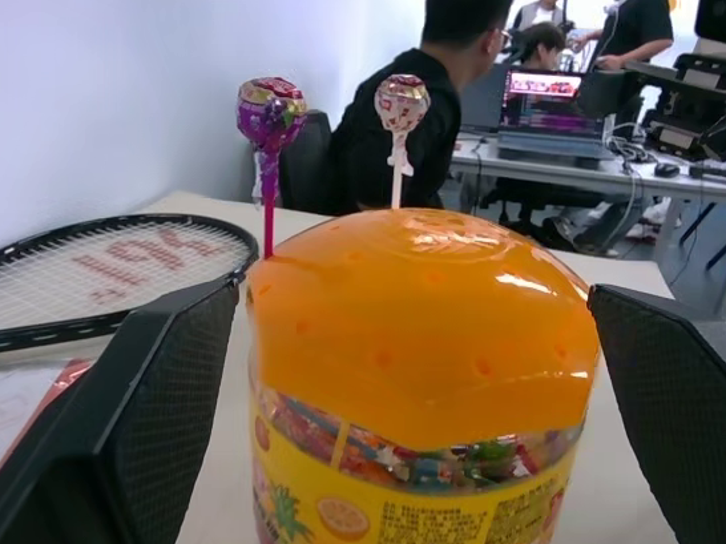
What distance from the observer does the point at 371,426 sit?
0.158 meters

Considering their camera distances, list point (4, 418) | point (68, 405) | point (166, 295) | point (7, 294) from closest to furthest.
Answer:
point (68, 405), point (166, 295), point (4, 418), point (7, 294)

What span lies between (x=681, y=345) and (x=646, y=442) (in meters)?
0.018

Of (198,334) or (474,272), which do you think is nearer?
(198,334)

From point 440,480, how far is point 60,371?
0.381m

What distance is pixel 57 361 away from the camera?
17.59 inches

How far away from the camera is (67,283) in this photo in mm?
558

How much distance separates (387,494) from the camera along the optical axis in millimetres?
164

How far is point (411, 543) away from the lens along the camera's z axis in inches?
6.69

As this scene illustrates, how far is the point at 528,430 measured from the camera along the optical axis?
15.3 centimetres

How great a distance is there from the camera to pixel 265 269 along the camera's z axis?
0.670 ft

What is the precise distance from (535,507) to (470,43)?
1.029 m

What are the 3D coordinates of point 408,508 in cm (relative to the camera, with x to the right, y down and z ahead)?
(1.4, 7.4, 16.4)

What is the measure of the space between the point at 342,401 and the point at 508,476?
0.183ft

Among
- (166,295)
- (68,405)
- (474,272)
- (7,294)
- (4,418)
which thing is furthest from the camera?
(7,294)

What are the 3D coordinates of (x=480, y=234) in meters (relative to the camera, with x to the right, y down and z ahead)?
(0.042, -0.013, 0.185)

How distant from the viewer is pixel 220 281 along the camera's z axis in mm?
100

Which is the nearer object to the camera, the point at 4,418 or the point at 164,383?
the point at 164,383

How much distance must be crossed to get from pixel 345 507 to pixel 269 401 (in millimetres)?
43

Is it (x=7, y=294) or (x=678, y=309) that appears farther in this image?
(x=7, y=294)

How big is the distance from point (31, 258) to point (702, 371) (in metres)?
0.675

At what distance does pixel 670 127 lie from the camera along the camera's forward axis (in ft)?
1.074

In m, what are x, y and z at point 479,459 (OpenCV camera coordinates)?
(0.035, 0.056, 0.155)
